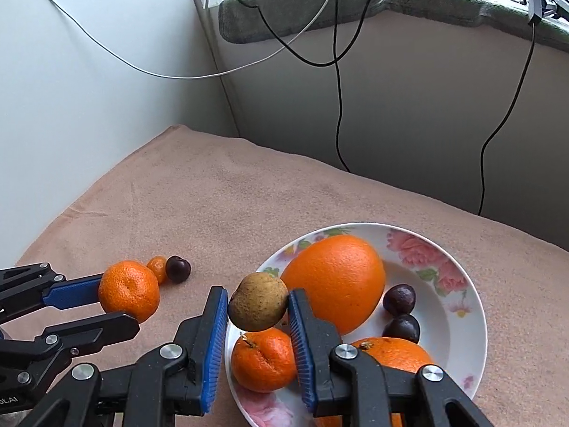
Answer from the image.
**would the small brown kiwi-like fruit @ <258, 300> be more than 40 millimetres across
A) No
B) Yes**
A

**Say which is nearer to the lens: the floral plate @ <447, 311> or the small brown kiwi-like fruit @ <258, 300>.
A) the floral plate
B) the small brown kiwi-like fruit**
B

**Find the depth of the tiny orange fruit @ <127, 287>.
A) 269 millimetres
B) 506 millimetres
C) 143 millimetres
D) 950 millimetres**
C

